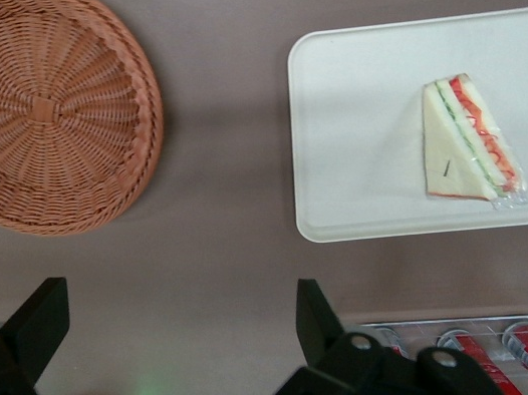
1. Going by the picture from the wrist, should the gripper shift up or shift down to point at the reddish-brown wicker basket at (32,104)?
up
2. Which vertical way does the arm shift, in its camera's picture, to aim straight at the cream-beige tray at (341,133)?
up
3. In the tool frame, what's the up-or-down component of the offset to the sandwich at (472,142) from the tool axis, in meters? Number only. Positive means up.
0.029
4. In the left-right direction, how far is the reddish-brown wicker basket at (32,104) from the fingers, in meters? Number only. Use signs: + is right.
-0.203
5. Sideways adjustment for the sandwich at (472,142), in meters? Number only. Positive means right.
0.284
